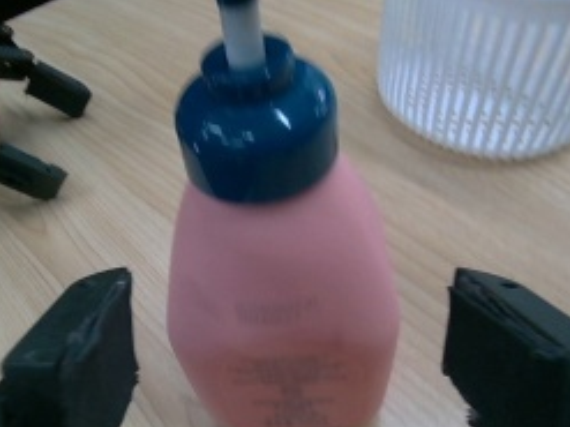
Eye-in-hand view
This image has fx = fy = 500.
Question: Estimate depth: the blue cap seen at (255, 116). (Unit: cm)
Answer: 10.6 cm

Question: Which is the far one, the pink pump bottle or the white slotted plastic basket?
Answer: The white slotted plastic basket

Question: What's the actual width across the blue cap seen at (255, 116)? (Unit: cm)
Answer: 3.6 cm

